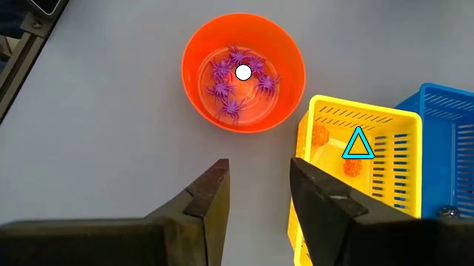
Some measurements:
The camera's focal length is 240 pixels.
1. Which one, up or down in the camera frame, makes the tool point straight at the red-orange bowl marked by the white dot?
up
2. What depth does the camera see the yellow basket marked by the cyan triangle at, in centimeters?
27.4
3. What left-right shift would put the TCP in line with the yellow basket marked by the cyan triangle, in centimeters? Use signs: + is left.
-13.0
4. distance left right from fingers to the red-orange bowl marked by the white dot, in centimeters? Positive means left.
+0.2
